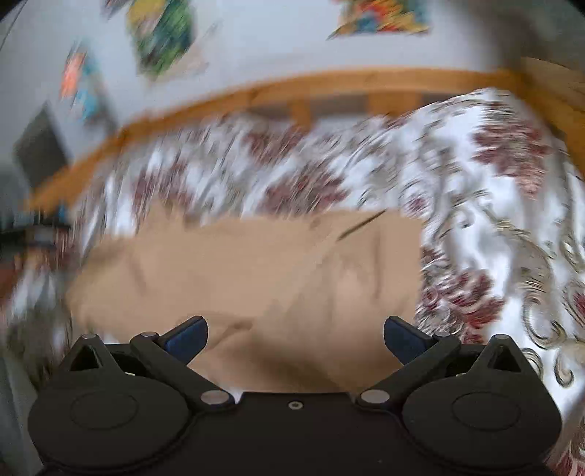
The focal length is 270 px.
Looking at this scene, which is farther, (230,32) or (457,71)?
(230,32)

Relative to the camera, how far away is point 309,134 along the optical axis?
0.601 meters

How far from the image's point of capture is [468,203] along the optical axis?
0.320 m

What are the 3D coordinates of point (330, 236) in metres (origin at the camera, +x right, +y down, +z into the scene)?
(0.048, -0.024, 0.390)

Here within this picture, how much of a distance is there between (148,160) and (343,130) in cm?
46.8

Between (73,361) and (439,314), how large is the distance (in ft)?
1.010

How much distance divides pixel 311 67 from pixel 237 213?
1.398 feet

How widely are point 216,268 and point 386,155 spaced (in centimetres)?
34.1

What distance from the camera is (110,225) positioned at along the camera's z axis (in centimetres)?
48.5

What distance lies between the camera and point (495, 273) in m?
0.248

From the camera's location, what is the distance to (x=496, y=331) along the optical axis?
20.7 cm

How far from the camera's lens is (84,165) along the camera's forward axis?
0.584 metres

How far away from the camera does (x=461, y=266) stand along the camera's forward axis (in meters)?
0.286

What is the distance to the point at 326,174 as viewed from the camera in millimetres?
472

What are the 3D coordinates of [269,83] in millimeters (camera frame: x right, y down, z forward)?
(-66, -410, 569)

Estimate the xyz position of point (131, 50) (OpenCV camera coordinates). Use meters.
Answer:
(-0.544, -0.665, 0.587)

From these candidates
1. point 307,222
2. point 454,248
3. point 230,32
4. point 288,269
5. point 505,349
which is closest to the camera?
point 505,349

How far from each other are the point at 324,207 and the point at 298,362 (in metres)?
0.246

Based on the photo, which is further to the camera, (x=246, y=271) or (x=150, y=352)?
(x=246, y=271)

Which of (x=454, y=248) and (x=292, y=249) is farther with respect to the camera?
(x=292, y=249)

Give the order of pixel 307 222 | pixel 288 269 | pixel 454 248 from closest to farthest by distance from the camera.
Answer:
pixel 454 248 → pixel 288 269 → pixel 307 222

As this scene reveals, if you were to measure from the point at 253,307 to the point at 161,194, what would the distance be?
0.376 m

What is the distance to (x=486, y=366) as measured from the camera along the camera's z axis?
0.197 feet
